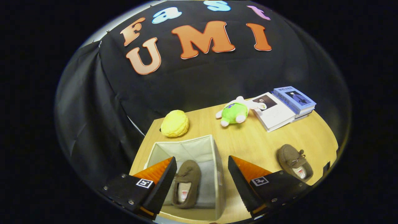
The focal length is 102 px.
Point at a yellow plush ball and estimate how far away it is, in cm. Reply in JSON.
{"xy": [175, 123], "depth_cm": 48.8}
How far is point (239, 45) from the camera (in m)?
0.483
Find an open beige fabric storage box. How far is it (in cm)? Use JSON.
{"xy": [186, 145], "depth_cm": 29.0}
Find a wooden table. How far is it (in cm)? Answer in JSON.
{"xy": [248, 140], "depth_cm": 39.0}
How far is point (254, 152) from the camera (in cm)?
33.3
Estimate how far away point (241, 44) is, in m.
0.476
